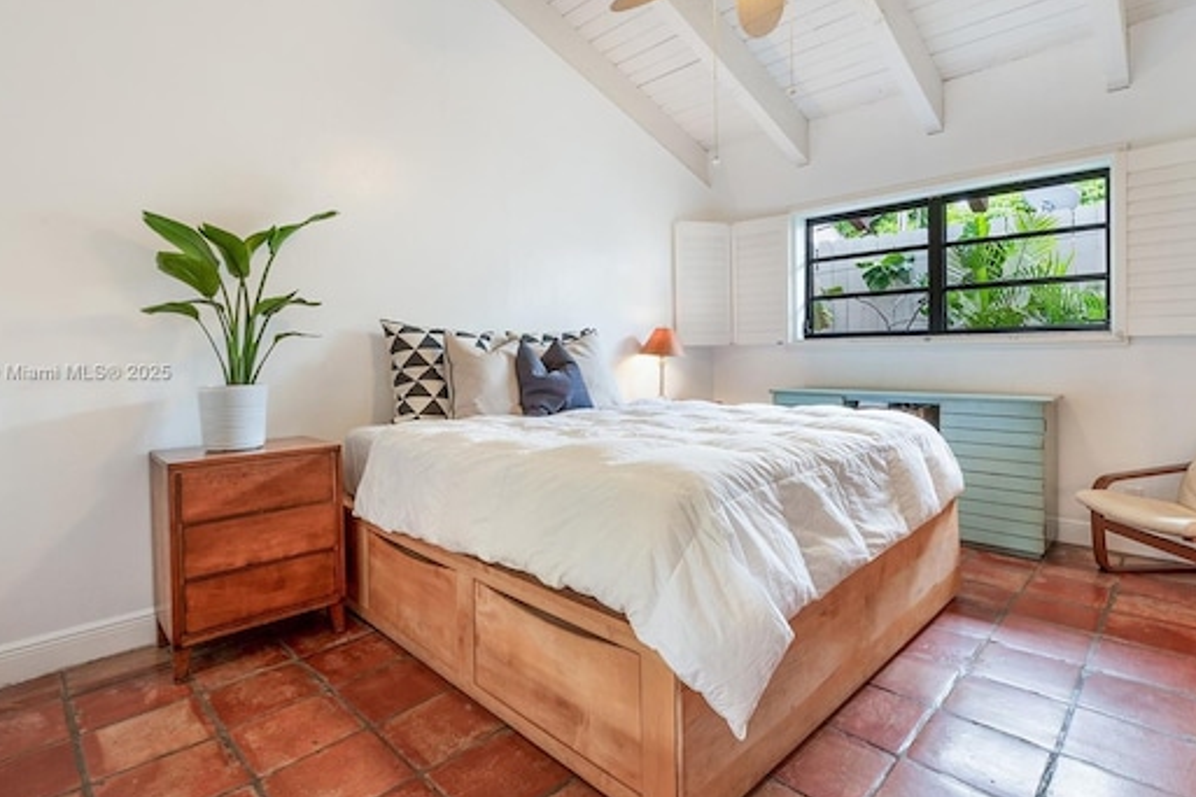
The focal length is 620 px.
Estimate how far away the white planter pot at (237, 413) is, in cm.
219.7
